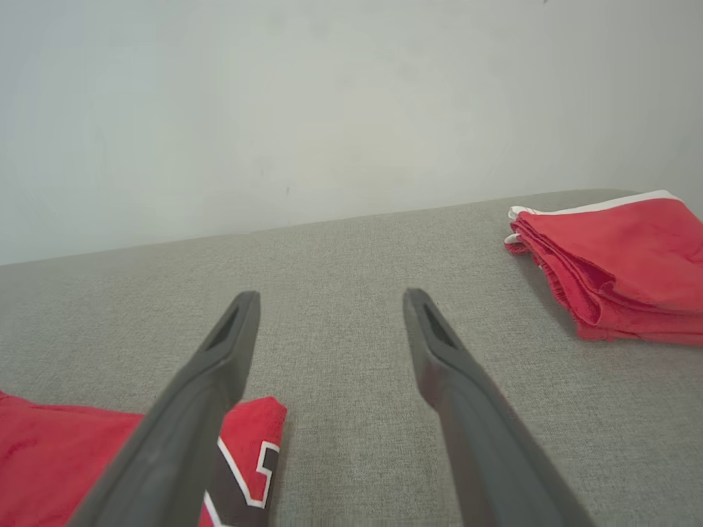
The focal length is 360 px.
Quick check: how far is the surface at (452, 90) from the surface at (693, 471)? 49.1 centimeters
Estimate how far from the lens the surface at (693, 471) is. 15.7 centimeters
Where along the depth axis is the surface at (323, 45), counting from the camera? 49.2 centimeters
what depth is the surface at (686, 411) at 18.1 centimeters
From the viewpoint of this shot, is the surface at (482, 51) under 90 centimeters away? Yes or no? yes
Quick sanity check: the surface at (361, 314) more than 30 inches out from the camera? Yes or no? no
